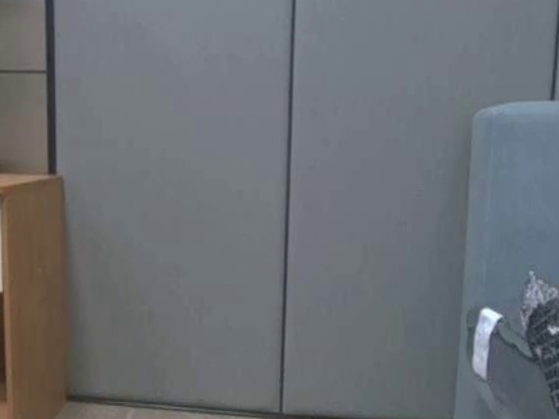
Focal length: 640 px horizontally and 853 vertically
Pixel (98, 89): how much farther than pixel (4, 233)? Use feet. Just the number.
0.8
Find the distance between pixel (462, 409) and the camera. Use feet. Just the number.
4.2
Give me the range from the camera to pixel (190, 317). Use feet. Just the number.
4.4
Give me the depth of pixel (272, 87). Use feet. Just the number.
4.2
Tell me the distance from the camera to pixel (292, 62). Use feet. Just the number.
4.2
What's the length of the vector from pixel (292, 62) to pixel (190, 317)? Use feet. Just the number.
1.5
